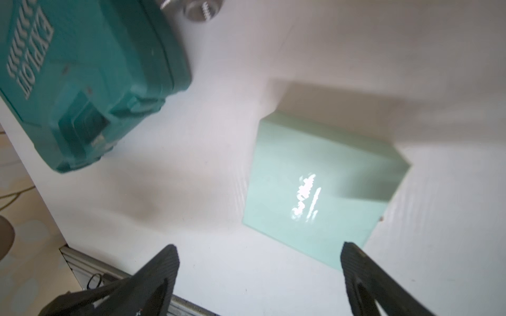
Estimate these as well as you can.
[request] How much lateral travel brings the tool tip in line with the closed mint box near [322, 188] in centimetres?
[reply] right by 4.6 centimeters
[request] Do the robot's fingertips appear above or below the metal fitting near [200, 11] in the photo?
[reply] below
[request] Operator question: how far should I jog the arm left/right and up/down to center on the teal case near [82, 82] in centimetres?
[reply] left by 14.7 centimeters / up by 7.3 centimeters
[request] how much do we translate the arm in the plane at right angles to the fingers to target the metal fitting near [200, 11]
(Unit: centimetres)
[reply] left by 4.2 centimeters / up by 12.1 centimeters
